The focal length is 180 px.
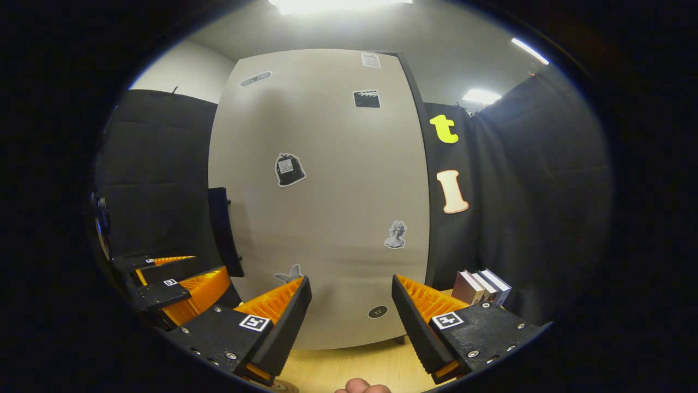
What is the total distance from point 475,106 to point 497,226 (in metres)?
0.992

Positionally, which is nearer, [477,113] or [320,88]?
[320,88]

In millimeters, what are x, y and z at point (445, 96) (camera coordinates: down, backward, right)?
(-949, -1005, 774)

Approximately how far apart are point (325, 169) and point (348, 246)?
0.143 m

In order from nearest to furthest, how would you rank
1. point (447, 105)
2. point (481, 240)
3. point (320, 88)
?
point (320, 88) < point (481, 240) < point (447, 105)

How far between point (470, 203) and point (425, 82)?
3.976 feet

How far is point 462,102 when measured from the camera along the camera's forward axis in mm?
954

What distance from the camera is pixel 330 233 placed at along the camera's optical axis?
0.886 feet

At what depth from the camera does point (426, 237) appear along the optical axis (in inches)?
10.97

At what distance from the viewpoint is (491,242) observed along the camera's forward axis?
0.690 metres

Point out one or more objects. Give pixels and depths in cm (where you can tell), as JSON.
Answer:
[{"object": "handle", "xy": [223, 232]}, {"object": "door", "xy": [327, 191], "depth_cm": 26.6}, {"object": "table", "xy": [349, 365]}]

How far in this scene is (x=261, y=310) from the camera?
0.264 ft

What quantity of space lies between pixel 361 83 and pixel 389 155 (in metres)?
0.171

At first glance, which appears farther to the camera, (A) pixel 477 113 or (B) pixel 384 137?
(A) pixel 477 113

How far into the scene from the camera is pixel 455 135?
2.991 ft

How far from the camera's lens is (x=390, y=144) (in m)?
0.266

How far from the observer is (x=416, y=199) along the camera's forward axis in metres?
0.274

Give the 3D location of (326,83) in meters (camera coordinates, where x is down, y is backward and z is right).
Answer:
(-0.248, -0.255, -0.043)
